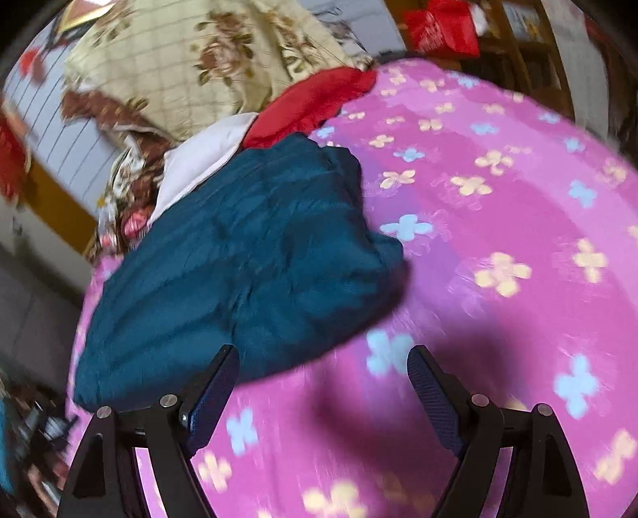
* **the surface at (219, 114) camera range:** 30.7 inches
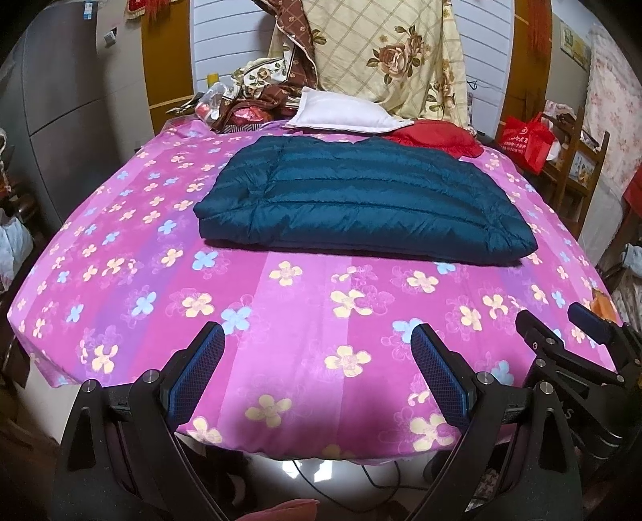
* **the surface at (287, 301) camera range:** 11.1 inches
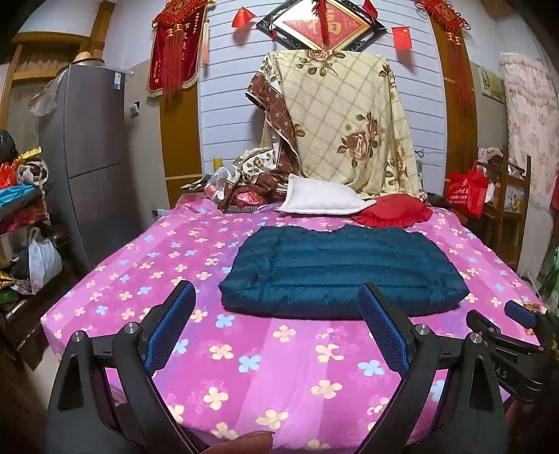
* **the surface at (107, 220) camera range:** 41.9 inches
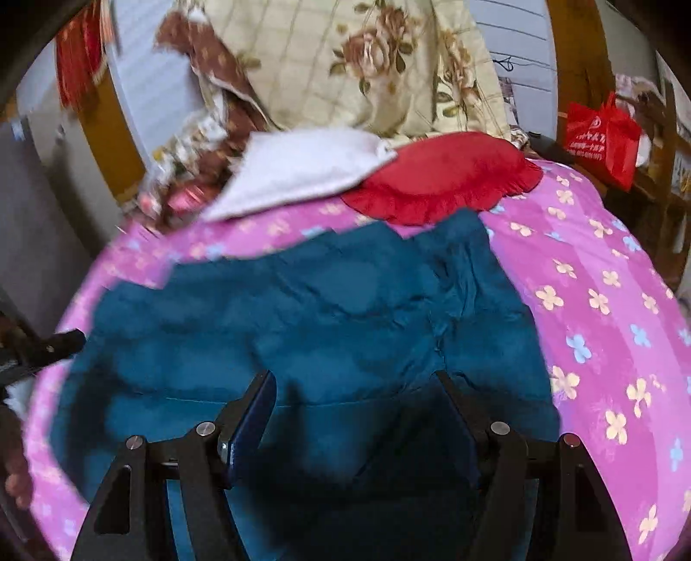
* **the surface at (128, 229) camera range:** 26.4 inches
